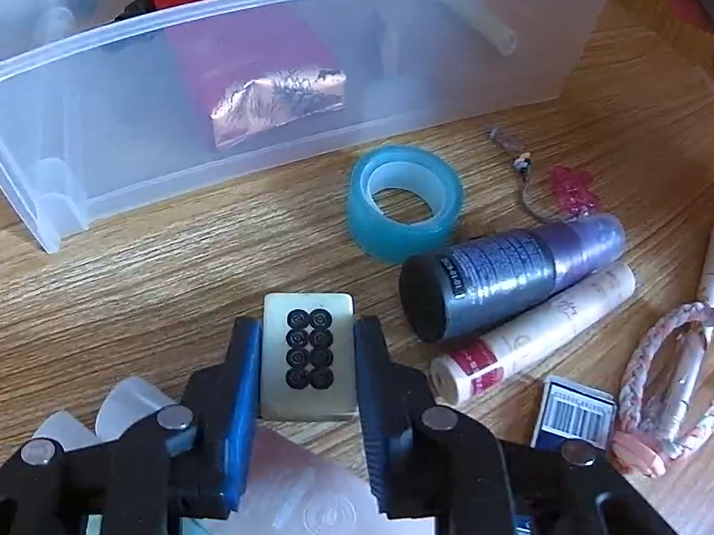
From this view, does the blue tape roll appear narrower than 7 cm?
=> Yes.
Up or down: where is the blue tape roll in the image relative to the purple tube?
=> Up.
